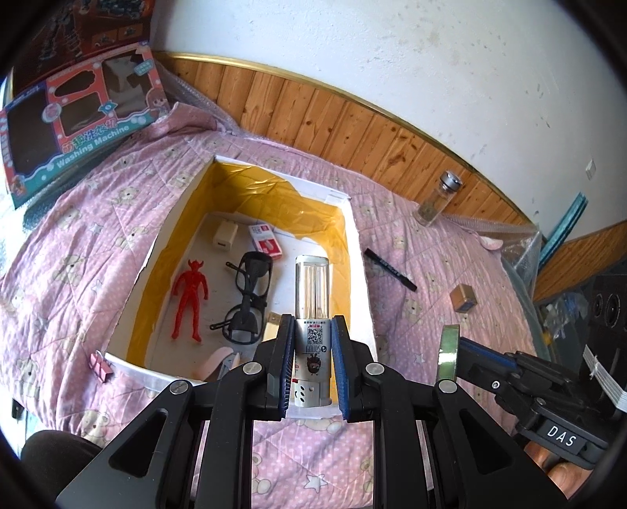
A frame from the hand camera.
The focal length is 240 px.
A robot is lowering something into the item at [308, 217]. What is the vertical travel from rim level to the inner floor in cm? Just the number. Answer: 11.5
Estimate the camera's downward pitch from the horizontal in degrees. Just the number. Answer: 43
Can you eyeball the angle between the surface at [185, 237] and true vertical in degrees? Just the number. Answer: 4
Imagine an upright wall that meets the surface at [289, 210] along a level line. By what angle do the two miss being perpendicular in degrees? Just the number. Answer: 90
